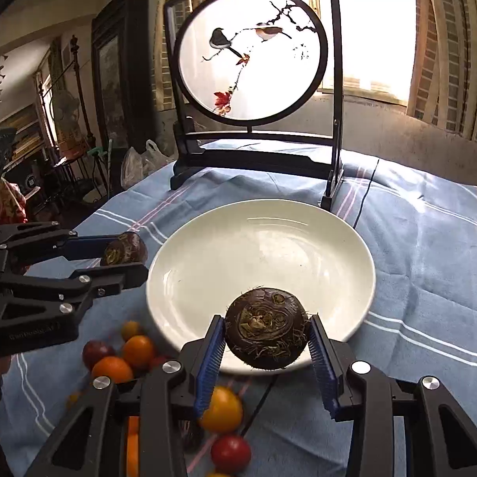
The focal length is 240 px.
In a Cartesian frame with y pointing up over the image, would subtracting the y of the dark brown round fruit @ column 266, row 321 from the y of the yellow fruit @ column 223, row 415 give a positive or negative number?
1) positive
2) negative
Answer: 2
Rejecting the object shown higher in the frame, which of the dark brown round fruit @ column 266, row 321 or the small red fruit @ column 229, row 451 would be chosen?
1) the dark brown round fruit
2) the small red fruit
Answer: 2
